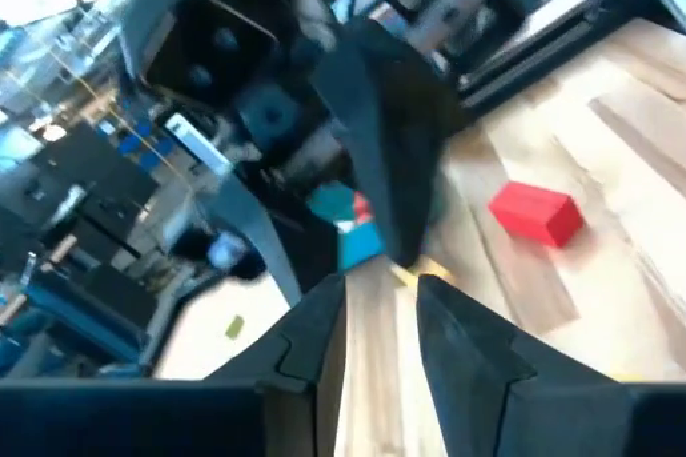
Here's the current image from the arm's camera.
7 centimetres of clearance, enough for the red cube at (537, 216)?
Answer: Yes
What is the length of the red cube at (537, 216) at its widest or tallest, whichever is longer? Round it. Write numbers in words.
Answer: Seven centimetres
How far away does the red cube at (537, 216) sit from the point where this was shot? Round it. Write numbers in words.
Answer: Thirty-one centimetres
